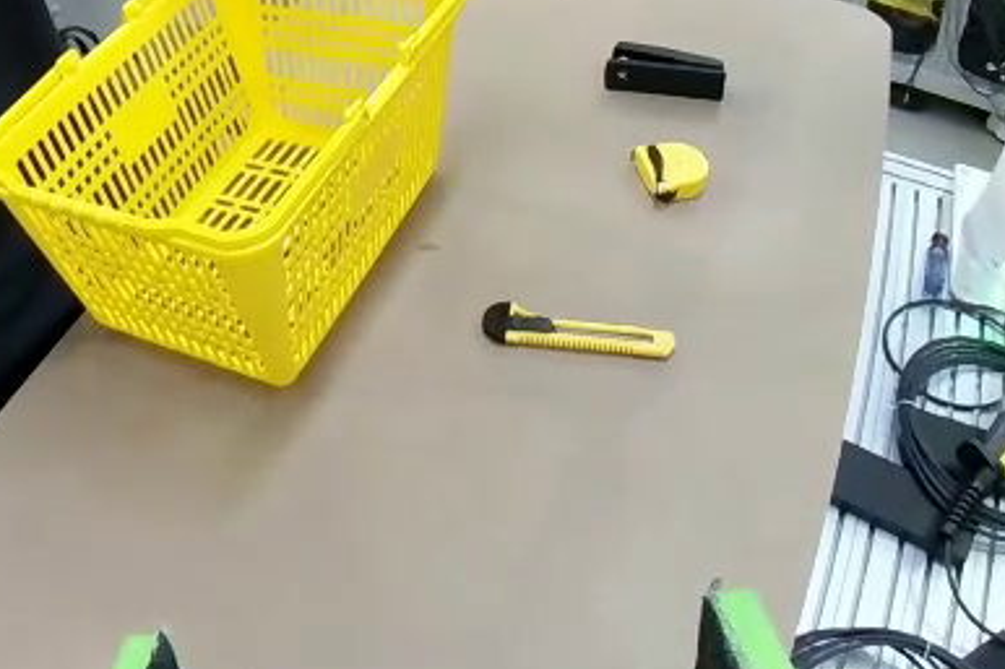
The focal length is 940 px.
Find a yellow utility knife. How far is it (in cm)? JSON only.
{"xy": [514, 326], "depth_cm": 69.9}
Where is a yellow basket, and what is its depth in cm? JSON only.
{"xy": [212, 170], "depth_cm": 84.5}
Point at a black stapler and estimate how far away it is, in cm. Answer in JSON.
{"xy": [647, 71], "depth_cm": 87.5}
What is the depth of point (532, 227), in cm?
77.9
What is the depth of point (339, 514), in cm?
62.2
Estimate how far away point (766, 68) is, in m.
0.908
